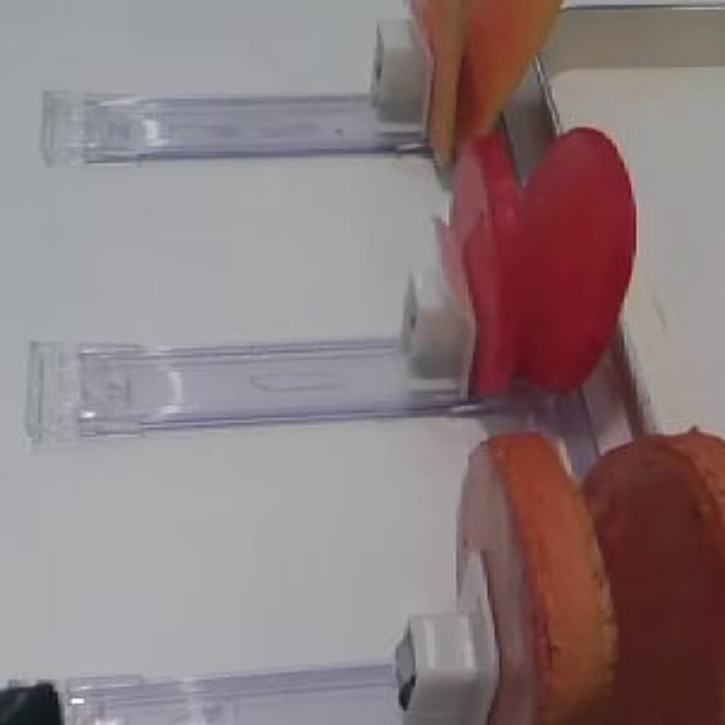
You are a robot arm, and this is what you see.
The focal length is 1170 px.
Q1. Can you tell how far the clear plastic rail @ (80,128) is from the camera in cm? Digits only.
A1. 47.8

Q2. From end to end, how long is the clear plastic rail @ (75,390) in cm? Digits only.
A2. 14.6

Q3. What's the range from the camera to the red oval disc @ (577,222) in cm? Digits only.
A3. 35.8

